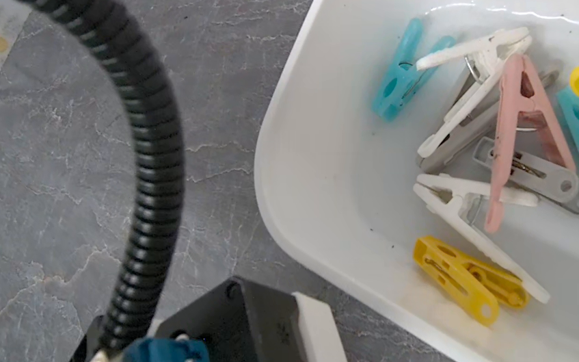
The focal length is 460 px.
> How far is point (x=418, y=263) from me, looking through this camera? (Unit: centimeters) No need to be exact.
About 22 cm.
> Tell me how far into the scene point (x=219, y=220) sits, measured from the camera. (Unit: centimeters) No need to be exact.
Its depth is about 33 cm.
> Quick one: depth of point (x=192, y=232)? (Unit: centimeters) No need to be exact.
The camera is 34 cm from point (x=192, y=232).
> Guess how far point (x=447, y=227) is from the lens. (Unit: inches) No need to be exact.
It's about 9 in away.
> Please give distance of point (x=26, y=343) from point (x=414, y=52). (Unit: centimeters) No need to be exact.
Roughly 38 cm.
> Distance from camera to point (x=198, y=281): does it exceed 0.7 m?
no
